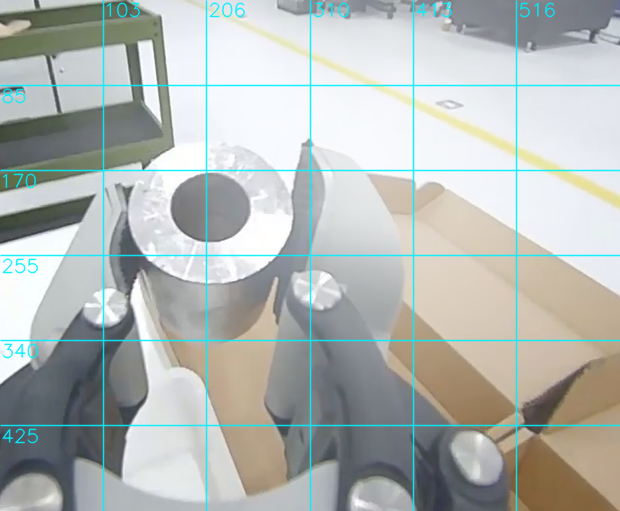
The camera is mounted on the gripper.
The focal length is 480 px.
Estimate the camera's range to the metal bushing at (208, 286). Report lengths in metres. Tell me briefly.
Roughly 0.10 metres.
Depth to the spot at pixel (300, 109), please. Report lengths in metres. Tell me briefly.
Roughly 2.35 metres.
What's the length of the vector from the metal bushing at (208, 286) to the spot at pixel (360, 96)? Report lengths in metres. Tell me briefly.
About 2.55 metres apart.
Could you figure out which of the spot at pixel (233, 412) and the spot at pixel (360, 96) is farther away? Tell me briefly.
The spot at pixel (360, 96), I'd say.
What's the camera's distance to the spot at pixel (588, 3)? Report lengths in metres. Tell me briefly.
The depth is 2.99 metres.
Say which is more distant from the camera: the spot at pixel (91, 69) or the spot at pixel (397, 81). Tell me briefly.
The spot at pixel (397, 81) lies farther out.
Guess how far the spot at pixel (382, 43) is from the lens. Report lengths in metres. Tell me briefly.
The depth is 3.24 metres.
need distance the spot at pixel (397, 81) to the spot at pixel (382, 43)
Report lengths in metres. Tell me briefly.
About 0.77 metres apart.
